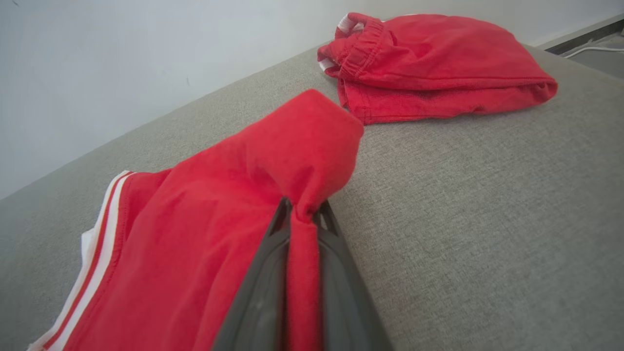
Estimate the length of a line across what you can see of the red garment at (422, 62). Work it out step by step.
True size ≈ 17.1 cm
Opposite edges: (324, 71), (529, 54)
Size in the image = √((529 - 324)² + (71 - 54)²) = 206 px
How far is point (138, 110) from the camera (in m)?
0.529
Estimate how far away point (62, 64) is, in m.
0.437
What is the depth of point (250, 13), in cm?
45.4
